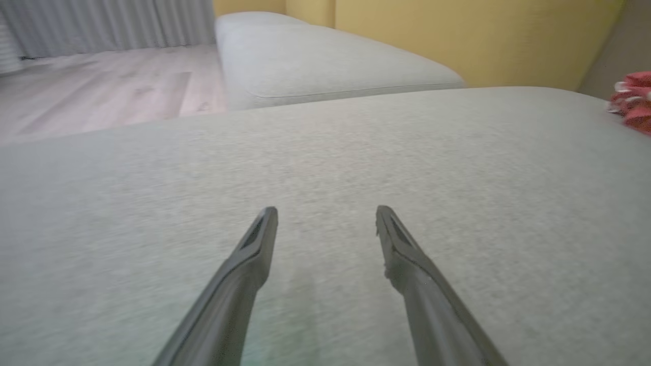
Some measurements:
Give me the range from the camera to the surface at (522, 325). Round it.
The surface at (522, 325) sits about 0.10 m away.
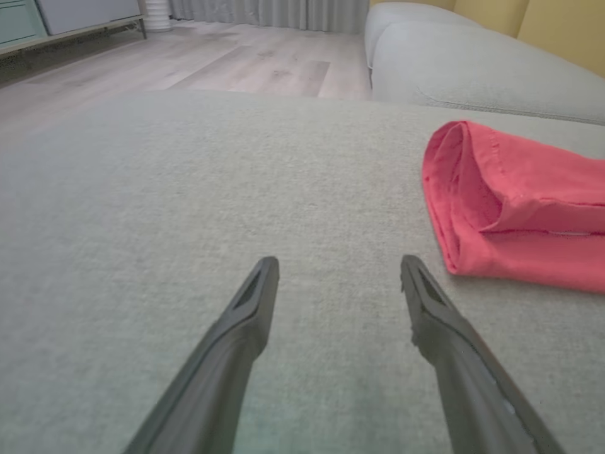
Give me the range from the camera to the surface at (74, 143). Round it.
The surface at (74, 143) sits about 0.28 m away.
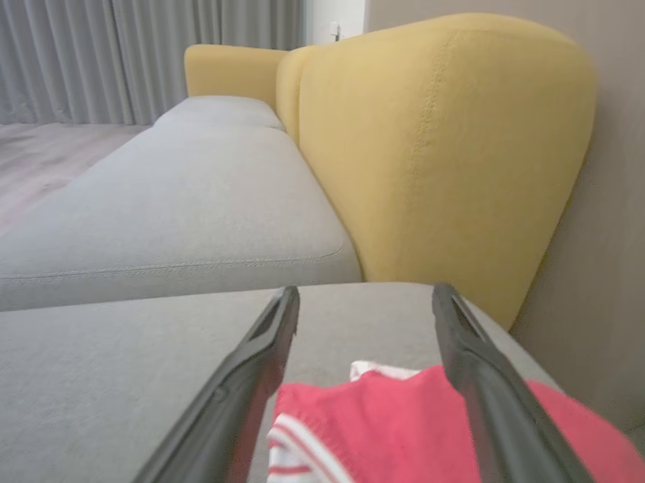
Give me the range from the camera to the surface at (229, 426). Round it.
The surface at (229, 426) sits about 0.06 m away.
